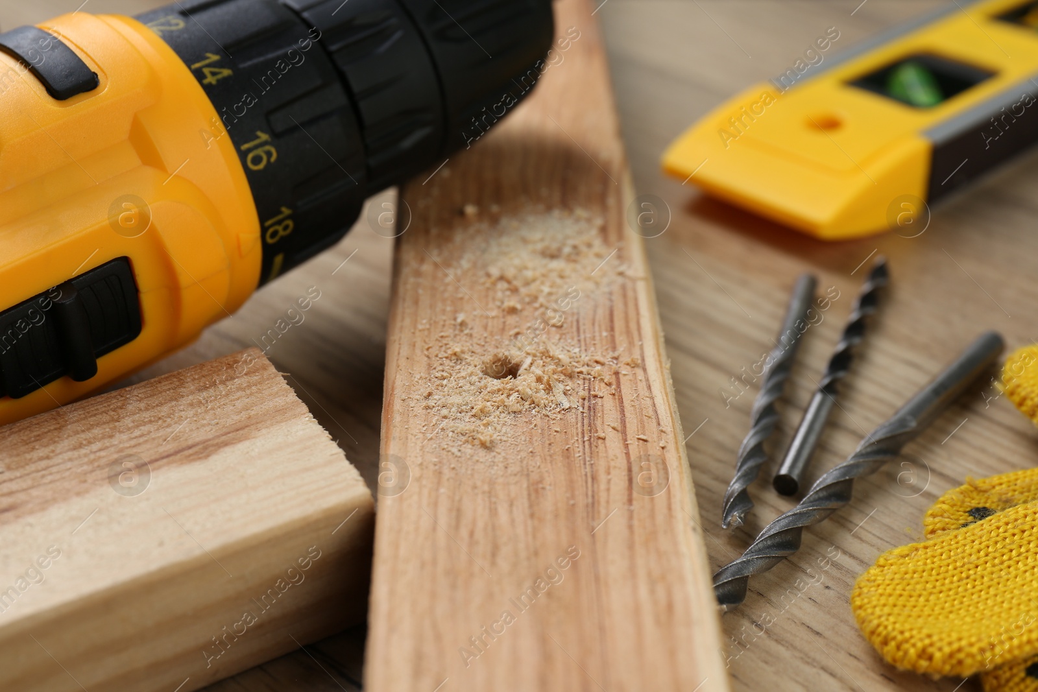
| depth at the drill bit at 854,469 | 320 millimetres |
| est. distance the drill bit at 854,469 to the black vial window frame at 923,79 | 173 millimetres |
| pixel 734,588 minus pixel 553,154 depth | -114 millimetres |
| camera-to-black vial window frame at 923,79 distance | 440 millimetres |
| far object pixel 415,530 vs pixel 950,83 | pixel 950,83 |
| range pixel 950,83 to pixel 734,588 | 219 millimetres |
